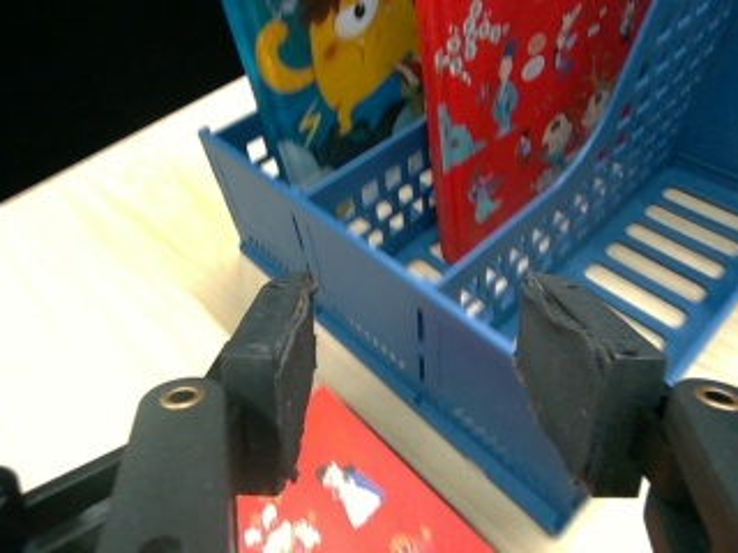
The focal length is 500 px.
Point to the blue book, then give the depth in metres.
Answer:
[347,58], 0.282 metres

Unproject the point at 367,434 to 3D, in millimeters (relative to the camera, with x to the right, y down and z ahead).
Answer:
(0, 70, 222)

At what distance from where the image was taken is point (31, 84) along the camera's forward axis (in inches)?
26.01

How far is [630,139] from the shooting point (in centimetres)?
26.3

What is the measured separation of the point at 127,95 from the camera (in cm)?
75.0

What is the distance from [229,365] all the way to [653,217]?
33.4 cm

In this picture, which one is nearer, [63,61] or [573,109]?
[573,109]

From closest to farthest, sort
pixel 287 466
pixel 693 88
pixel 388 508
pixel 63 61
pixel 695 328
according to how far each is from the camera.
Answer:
pixel 287 466
pixel 388 508
pixel 695 328
pixel 693 88
pixel 63 61

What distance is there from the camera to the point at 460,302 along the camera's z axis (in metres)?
0.217

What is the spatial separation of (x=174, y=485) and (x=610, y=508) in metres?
0.225

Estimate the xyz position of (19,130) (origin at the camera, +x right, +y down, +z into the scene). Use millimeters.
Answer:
(-473, -199, 677)

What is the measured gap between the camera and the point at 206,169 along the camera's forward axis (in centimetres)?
40.9

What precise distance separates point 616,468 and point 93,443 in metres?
0.270

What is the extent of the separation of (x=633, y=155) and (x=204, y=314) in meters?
0.270

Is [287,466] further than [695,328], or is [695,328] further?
[695,328]

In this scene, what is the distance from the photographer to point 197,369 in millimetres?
286

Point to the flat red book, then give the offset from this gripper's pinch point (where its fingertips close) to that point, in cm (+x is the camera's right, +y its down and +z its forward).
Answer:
(347, 494), offset (-1.9, 8.4, 9.5)

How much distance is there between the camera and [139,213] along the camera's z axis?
0.382 metres

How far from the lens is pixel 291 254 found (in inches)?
11.02
